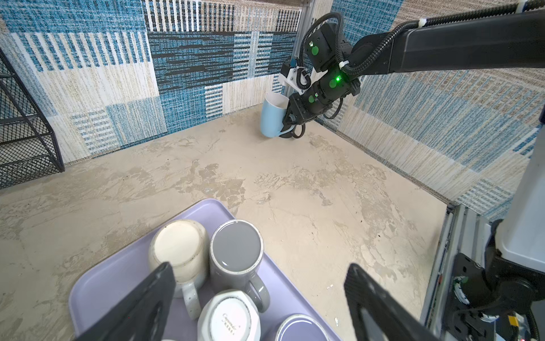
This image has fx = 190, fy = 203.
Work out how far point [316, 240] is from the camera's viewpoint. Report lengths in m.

0.422

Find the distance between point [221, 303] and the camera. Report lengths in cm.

21.9

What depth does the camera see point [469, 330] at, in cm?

34.5

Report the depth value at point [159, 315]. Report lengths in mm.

81

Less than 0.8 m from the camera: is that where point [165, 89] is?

Yes

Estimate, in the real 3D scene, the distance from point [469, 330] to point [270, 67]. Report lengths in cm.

83.8

